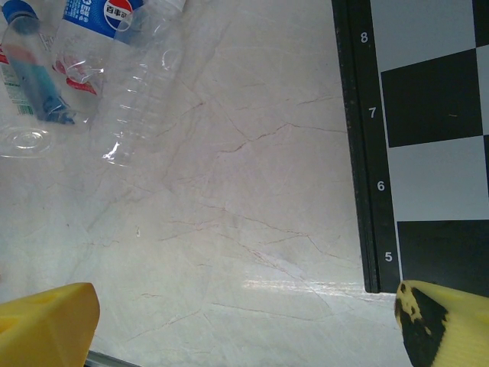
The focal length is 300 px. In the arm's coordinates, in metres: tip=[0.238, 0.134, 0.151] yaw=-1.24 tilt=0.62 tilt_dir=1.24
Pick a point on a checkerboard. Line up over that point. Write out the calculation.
Checkerboard: at (428, 115)
Where the gripper would land: (340, 216)
Gap right in the picture ≈ 0.050 m
Gap up in the picture ≈ 0.063 m
Picture right, in the arm's axes = (cos(yaw), sin(yaw)) = (cos(-1.24), sin(-1.24)) = (0.325, -0.946)
Picture up, in the arm's axes = (-sin(yaw), cos(yaw)) = (0.946, 0.325)
Move = gap right × picture right + gap up × picture up = 0.050 × (0.325, -0.946) + 0.063 × (0.946, 0.325) = (0.076, -0.027) m
New position = tip + move = (0.238, 0.134) + (0.076, -0.027) = (0.314, 0.107) m
Distance to move = √(0.076² + (-0.027)²) = 0.081 m
Lined up to begin with (within 0.02 m)? 0.081 ≥ 0.02, so no
